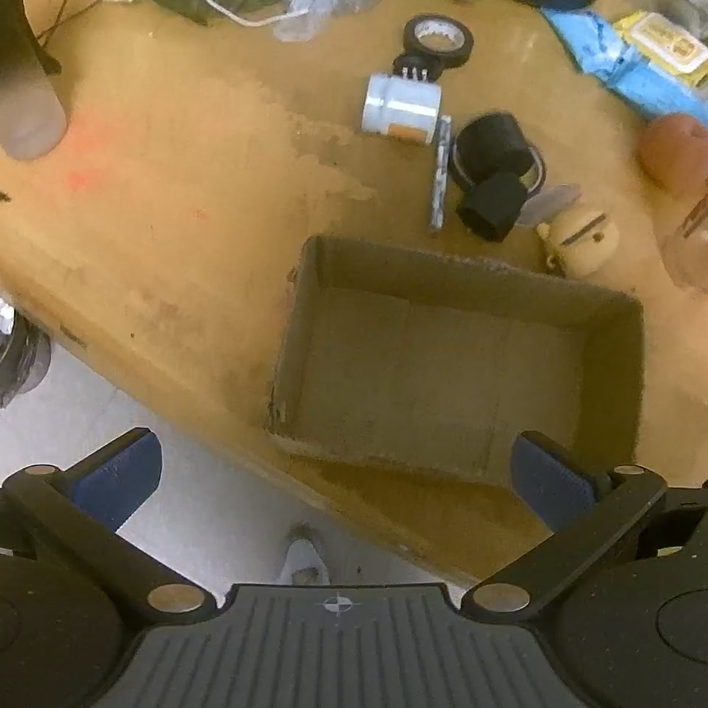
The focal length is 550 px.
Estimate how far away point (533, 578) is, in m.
0.064
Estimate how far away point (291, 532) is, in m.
1.023
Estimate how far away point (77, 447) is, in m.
1.049
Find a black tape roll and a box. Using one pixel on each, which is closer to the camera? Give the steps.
Black tape roll: pixel (434, 34), depth ≈ 52.7 cm
Box: pixel (413, 358), depth ≈ 39.2 cm
Compare the depths: 39.2 < 52.7
Closer: box
